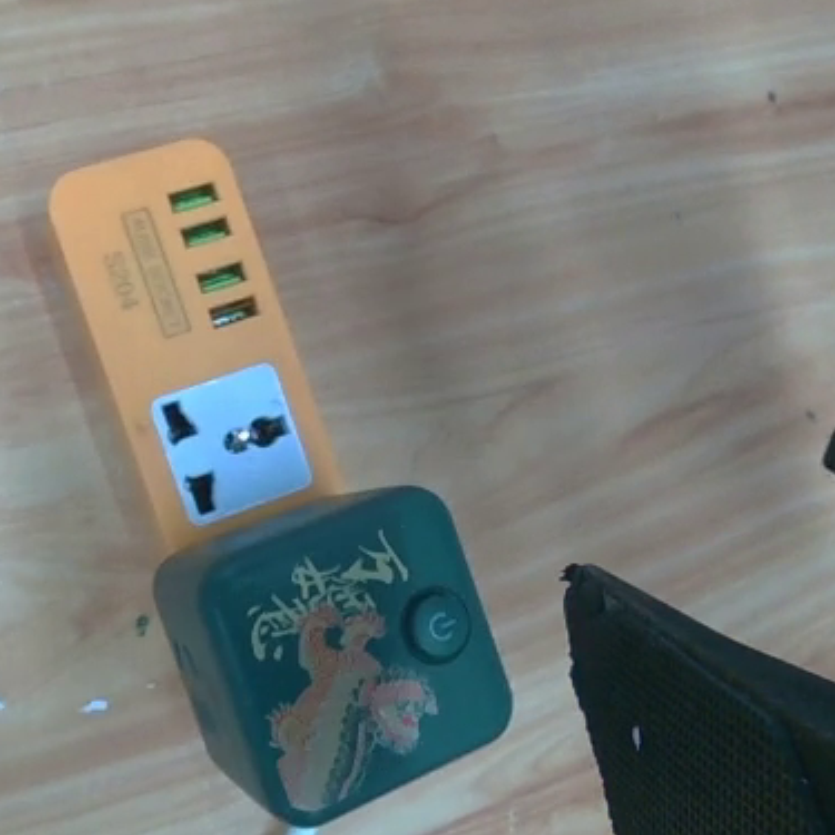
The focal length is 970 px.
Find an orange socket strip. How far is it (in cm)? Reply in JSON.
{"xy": [152, 223], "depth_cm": 24.5}
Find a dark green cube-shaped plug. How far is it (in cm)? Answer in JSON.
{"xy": [321, 611], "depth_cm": 18.7}
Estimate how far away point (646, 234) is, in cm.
31.4
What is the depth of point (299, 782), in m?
0.183
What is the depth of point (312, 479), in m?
0.251
